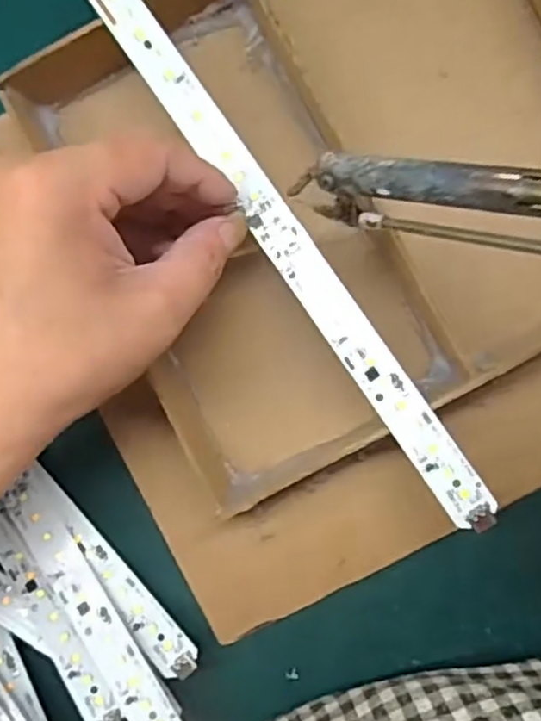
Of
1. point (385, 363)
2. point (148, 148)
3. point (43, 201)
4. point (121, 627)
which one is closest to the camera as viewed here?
point (43, 201)

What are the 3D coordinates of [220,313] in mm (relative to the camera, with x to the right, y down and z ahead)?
(-22, -21, 301)

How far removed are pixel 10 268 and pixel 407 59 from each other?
19.9 centimetres

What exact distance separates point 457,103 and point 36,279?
0.20 m

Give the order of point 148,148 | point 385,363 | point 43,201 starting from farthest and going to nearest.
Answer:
point 385,363 > point 148,148 > point 43,201

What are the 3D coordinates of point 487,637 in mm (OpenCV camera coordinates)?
(93, 119, 292)

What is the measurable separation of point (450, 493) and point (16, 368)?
0.16 meters

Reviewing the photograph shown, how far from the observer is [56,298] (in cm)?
21.0

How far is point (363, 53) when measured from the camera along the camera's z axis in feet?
0.99

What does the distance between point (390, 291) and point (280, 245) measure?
0.185 feet

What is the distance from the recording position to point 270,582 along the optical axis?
30.0 centimetres

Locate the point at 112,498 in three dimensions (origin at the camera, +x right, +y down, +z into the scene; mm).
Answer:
(-72, 63, 313)

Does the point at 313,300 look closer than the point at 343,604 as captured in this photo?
Yes

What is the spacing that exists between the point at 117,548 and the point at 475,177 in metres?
0.21

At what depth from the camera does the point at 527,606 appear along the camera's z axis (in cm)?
29.1

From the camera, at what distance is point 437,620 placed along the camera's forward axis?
11.57 inches

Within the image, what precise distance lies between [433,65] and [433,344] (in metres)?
0.12

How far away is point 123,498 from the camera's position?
0.32 meters

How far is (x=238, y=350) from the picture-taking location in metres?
0.30

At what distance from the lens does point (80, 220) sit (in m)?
0.21

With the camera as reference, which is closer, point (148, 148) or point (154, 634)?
point (148, 148)

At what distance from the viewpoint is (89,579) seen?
29.3 cm

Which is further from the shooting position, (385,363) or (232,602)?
(232,602)
